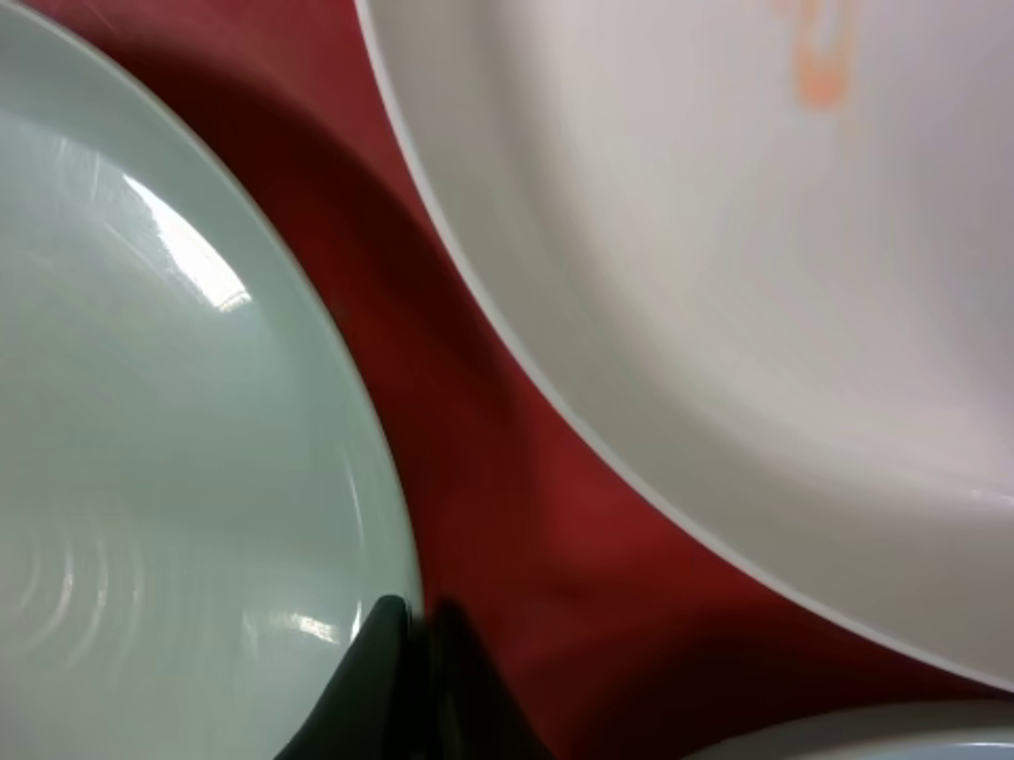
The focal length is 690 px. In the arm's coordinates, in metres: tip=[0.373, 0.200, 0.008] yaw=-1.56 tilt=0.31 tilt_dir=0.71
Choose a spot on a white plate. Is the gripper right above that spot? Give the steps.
White plate: at (770, 220)
Spot straight below the gripper: (435, 582)
Error right in the picture ≈ 0.043 m
Error up in the picture ≈ 0.056 m
Picture right, in the arm's axes = (cos(yaw), sin(yaw)) = (cos(-1.56), sin(-1.56)) = (0.011, -1.000)
Picture up, in the arm's axes = (-sin(yaw), cos(yaw)) = (1.000, 0.011)
Move = error right × picture right + error up × picture up = 0.043 × (0.011, -1.000) + 0.056 × (1.000, 0.011) = (0.056, -0.042) m
Goal = tip + move = (0.373, 0.200) + (0.056, -0.042) = (0.429, 0.158) m
Length of the move = √(0.056² + (-0.042)²) = 0.070 m
Lined up (within 0.02 m)? 0.070 ≥ 0.02, so no
